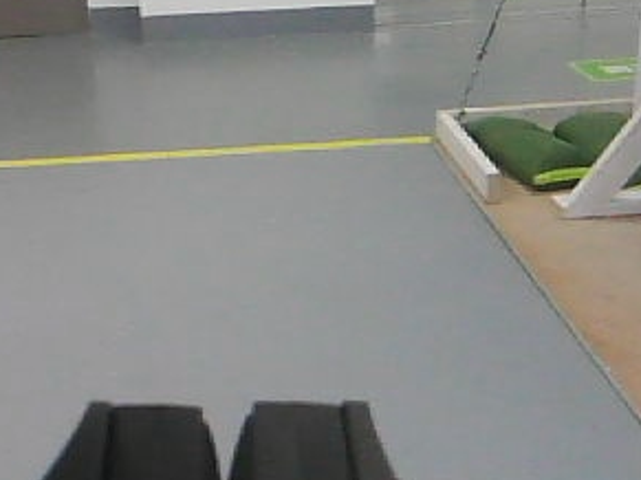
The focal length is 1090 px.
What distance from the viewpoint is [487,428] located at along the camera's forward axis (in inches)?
69.29

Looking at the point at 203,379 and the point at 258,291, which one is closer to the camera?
the point at 203,379

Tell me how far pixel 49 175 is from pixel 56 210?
254mm

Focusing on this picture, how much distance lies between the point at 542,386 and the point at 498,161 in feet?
3.343

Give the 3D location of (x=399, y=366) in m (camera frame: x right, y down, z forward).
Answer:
(0.136, 0.221, 1.931)

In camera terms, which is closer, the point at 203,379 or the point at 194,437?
the point at 194,437

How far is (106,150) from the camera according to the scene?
305.1 cm

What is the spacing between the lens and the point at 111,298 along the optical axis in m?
2.193

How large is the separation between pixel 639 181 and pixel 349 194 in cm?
67.1

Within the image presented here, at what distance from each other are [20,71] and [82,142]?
0.912m

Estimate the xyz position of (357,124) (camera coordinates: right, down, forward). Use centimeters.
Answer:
(10.8, -34.0, 322.4)

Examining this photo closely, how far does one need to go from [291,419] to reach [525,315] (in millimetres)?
2012

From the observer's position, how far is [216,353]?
1977 millimetres

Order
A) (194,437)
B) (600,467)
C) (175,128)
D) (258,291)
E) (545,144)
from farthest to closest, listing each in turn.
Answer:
(175,128)
(545,144)
(258,291)
(600,467)
(194,437)

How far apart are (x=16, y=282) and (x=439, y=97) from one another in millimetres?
1653

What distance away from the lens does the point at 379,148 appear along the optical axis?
117.95 inches

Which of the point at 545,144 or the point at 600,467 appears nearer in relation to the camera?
the point at 600,467

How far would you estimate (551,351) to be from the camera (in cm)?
198.7

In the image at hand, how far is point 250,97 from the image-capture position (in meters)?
3.495

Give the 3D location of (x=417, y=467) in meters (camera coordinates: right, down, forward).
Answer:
(0.142, 0.340, 1.662)

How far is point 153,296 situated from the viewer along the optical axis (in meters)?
2.202

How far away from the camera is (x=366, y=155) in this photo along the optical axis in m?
2.960

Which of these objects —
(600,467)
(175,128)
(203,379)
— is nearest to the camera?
(600,467)
